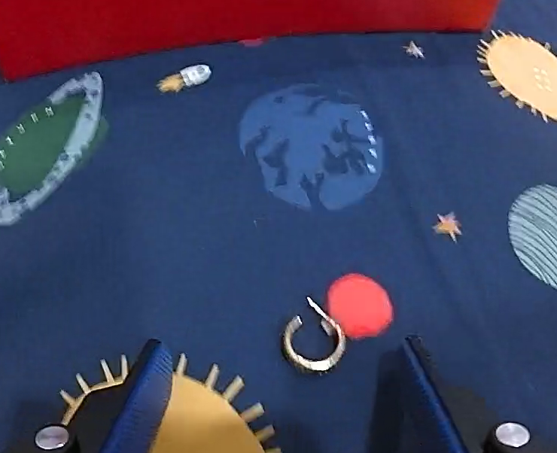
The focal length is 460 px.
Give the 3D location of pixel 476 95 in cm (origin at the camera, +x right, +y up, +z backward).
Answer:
(8.8, 5.8, -18.7)

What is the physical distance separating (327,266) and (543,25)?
22.0cm

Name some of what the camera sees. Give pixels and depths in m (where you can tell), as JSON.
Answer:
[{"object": "gold hoop earring", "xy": [313, 345]}, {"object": "space-print sheet", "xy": [431, 156], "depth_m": 0.166}]

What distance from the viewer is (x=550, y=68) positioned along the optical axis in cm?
20.6

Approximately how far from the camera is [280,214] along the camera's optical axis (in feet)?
0.487

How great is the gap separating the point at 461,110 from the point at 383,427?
0.131 metres

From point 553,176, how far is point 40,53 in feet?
0.723

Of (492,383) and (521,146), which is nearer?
(492,383)

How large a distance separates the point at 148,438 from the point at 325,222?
0.086 m

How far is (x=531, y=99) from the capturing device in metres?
0.190

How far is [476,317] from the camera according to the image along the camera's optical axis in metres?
0.135

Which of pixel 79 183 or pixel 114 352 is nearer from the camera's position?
pixel 114 352

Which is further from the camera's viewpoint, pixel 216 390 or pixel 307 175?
pixel 307 175

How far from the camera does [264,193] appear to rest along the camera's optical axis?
152mm

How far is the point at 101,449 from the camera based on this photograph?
0.237ft

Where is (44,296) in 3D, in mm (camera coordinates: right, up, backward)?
(-72, -22, -128)

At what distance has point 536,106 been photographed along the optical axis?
18.8 cm

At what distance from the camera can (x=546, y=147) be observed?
0.175 metres
